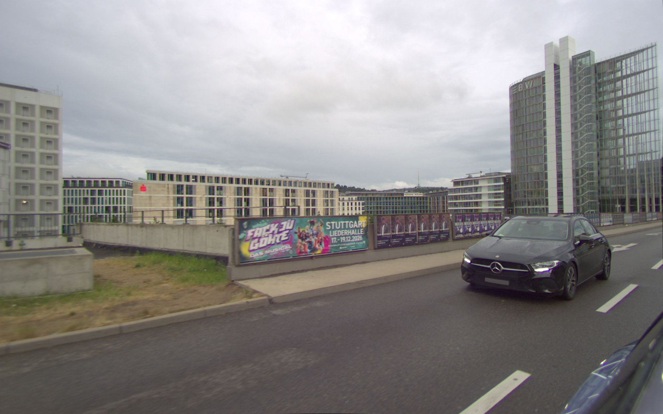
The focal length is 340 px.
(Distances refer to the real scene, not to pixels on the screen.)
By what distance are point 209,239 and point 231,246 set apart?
3616 mm

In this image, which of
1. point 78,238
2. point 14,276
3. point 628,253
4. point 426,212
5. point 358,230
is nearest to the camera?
point 14,276

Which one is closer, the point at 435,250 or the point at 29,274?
the point at 29,274

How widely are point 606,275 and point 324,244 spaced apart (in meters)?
6.28

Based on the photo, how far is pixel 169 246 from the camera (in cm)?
1112

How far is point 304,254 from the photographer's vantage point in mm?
7678

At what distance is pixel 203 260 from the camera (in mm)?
8986

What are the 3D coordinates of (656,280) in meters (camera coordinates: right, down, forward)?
(6.91, 1.57, 7.18)

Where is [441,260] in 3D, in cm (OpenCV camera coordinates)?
(295, 144, 888)

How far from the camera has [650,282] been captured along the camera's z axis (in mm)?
7116

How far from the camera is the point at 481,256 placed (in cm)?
628

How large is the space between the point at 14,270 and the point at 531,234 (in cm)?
1022

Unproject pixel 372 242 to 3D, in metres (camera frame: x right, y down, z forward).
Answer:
(1.20, 1.01, 9.13)

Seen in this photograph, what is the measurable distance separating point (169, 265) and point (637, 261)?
43.0ft

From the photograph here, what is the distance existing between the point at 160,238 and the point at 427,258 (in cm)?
865

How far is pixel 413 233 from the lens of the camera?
396 inches

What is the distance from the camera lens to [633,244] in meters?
14.5

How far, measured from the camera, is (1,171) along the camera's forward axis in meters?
72.0

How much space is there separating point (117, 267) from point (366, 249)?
6.53 meters

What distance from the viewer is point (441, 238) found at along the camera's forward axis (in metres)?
11.2

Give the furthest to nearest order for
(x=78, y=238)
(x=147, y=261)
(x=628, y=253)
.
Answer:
(x=78, y=238), (x=628, y=253), (x=147, y=261)

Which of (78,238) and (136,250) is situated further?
(78,238)

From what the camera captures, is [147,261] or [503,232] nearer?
[503,232]
